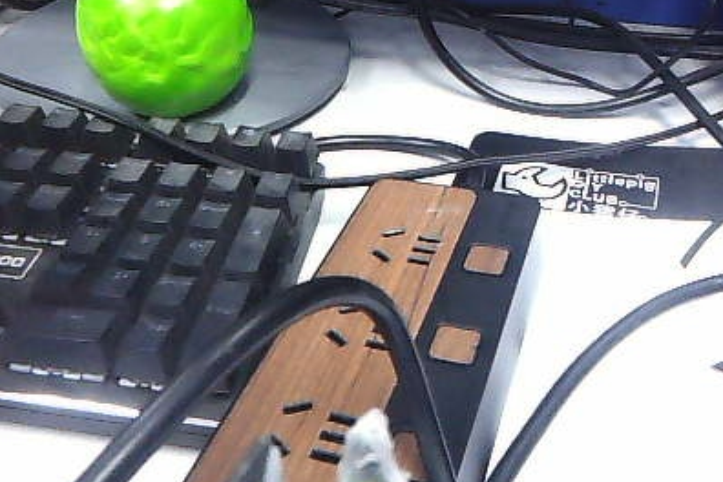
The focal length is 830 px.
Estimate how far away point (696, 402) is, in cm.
28.2
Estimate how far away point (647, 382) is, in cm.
28.8
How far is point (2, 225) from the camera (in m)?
0.31
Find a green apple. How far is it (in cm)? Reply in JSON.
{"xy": [165, 19], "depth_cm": 36.5}
